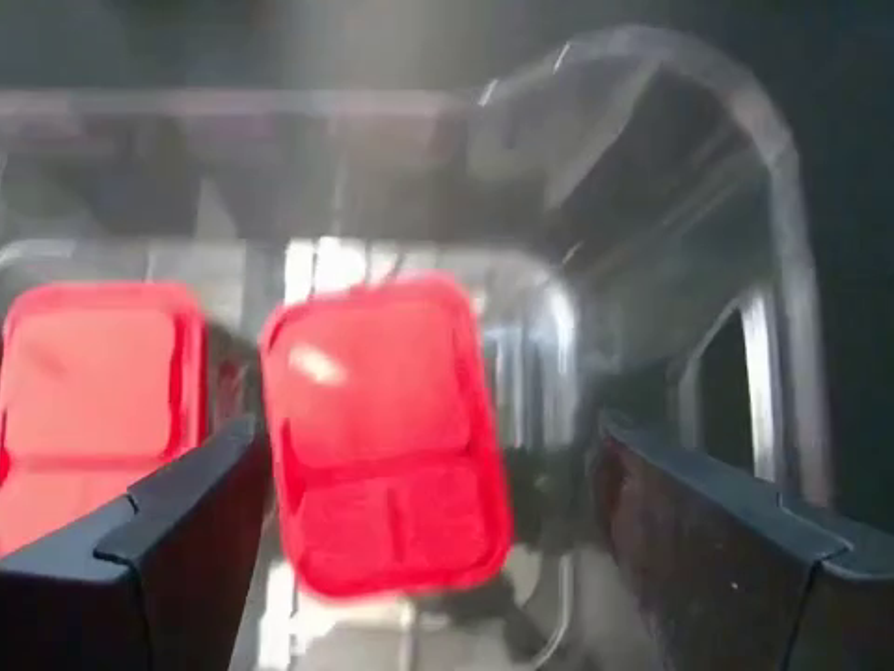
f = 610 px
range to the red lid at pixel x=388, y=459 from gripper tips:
2cm
